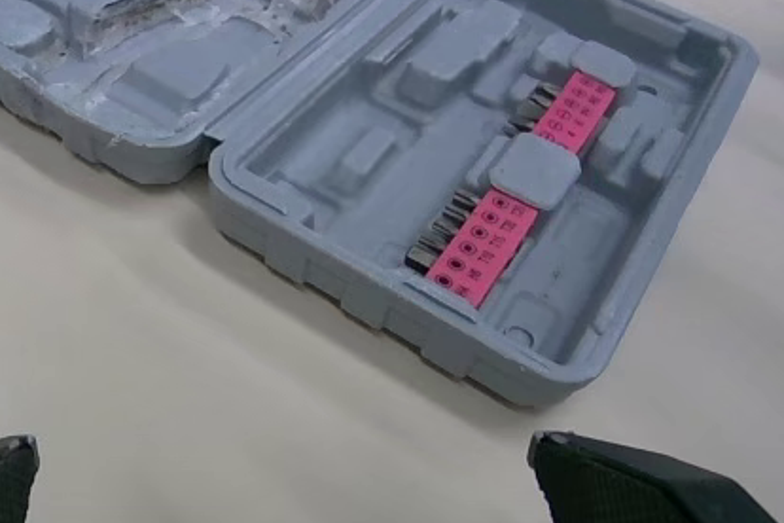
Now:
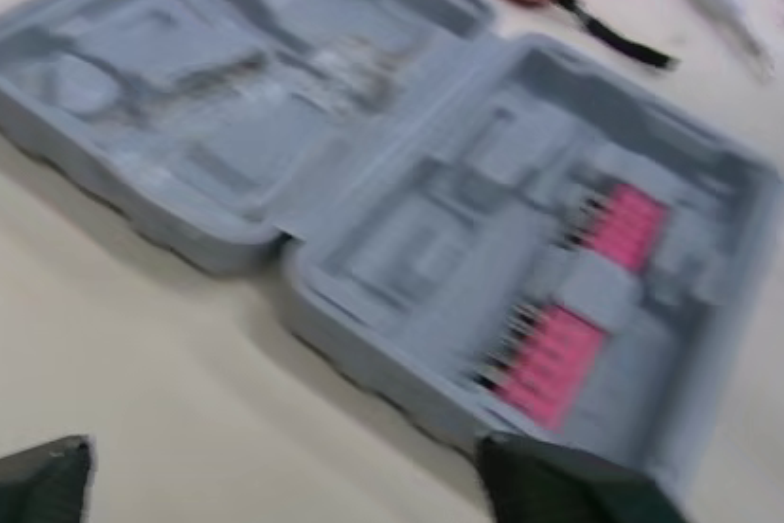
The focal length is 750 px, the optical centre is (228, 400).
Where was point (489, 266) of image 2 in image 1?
[427, 159]
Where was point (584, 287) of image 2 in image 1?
[524, 170]
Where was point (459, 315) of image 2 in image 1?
[392, 206]
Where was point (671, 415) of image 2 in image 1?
[610, 286]
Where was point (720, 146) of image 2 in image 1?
[686, 28]
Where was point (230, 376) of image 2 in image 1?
[160, 277]
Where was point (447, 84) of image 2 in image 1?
out of view
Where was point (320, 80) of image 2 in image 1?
[262, 0]
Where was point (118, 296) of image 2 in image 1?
[53, 212]
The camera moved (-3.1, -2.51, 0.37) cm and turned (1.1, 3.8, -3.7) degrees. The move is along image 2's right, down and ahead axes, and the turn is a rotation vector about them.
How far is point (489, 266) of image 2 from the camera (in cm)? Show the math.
Match in image 1: (427, 159)
Lens distortion: small
Without the rotation = (427, 159) rotated by (-1.1, -3.8, 3.7) degrees = (388, 190)
Parallax in x = 388 - 489 = -101 px
Pixels from centre = 388 - 228 = 160 px
Depth = (focal length * move right - pixels from centre * move ahead) / parallax = (750 * (-3.1) - 160 * 0.37) / (-101) = (-2325 - 59.2) / (-101) = -2384.2 / (-101) = 23.6 cm
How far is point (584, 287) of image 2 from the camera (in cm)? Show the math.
Match in image 1: (524, 170)
Lens distortion: small
Without the rotation = (524, 170) rotated by (-1.1, -3.8, 3.7) degrees = (480, 208)
Parallax in x = 480 - 584 = -104 px
Pixels from centre = 480 - 228 = 252 px
Depth = (focal length * move right - pixels from centre * move ahead) / parallax = (750 * (-3.1) - 252 * 0.37) / (-104) = (-2325 - 93.24) / (-104) = -2418.24 / (-104) = 23.3 cm
